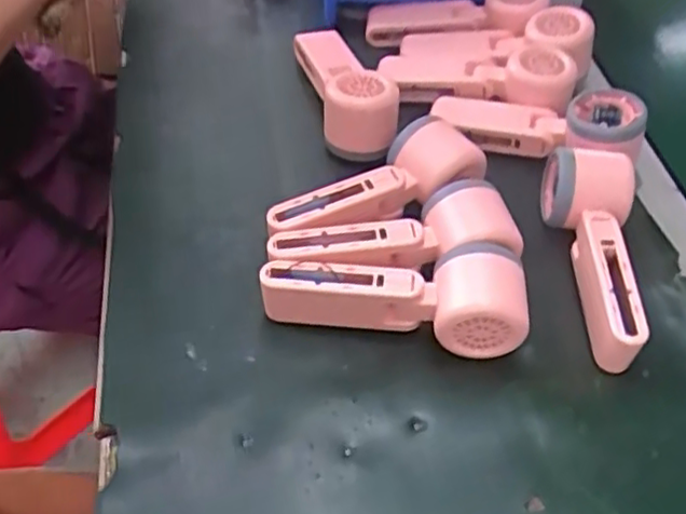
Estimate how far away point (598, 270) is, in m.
0.475
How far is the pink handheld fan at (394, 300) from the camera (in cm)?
47.3
